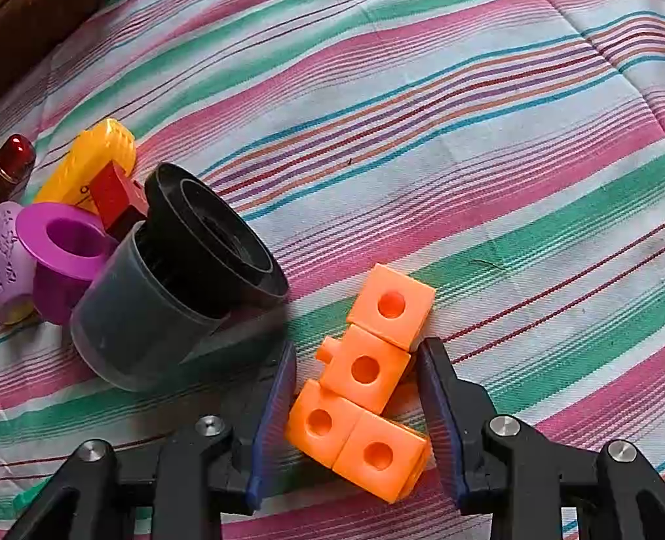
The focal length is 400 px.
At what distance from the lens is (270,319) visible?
0.142 meters

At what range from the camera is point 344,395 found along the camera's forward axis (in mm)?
108

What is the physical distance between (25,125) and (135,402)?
0.242 m

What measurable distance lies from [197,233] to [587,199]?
0.134 meters

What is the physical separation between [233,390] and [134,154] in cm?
12.8

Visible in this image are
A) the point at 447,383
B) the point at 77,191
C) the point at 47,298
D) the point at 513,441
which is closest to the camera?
the point at 513,441

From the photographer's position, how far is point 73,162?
0.165m

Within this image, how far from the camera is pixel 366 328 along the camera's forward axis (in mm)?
113

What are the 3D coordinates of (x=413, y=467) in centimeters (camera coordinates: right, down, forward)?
(2.0, 5.1, 9.4)

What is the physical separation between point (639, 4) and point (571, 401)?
22.4cm

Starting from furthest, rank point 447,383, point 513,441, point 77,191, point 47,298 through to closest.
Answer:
point 77,191 → point 47,298 → point 447,383 → point 513,441

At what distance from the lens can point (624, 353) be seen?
10.8 centimetres

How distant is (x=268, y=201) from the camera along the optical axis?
158 mm

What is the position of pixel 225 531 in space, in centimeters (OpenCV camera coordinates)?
(-4.0, 9.5, 12.1)

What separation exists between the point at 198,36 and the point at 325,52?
8.9 cm

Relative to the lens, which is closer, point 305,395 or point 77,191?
point 305,395

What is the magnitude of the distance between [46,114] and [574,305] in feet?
1.098

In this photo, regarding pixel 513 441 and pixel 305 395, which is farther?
pixel 305 395

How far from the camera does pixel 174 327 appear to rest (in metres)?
0.112

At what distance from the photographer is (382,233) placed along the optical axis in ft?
0.468

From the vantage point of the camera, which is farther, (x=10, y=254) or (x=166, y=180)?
(x=10, y=254)

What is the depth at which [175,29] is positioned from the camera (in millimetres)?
211

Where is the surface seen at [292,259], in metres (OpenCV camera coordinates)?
(-0.015, -0.004, 0.148)
